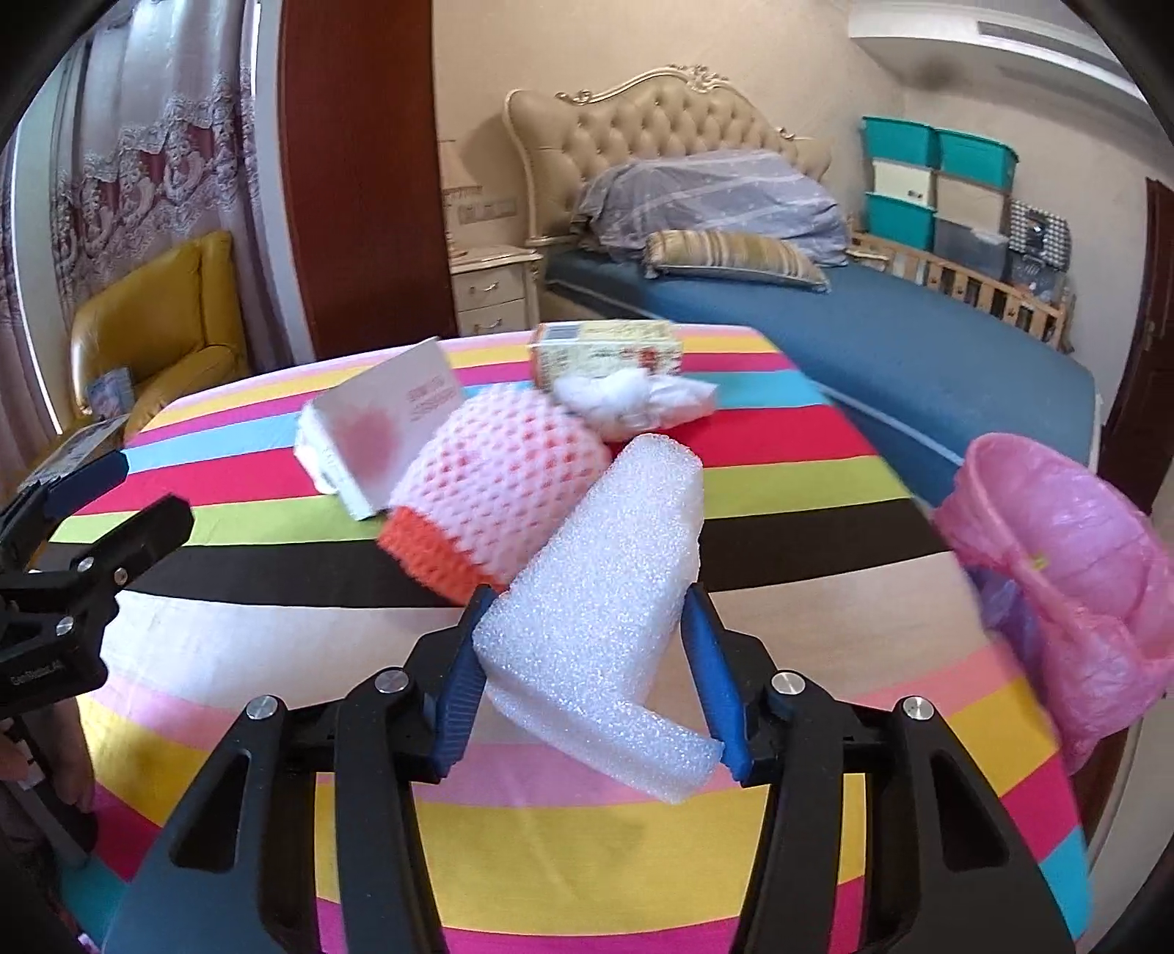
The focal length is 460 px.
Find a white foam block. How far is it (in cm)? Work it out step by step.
Location: (610, 595)
Edges: (474, 634), (680, 617)
Span in pixels = √((680 - 474)² + (634 - 617)²) = 207 px
Actual span ≈ 4.9 cm
Distance from the camera = focal length · actual span / span in pixels = 460 · 4.9 / 207 = 10.9 cm
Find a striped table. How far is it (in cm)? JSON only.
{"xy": [294, 646], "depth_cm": 16.4}
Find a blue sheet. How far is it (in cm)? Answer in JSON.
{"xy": [918, 346], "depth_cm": 82.1}
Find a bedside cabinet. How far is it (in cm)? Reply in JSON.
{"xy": [492, 287], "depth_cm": 152.3}
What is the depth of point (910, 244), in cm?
222.9
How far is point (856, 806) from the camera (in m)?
0.102
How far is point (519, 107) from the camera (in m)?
1.331
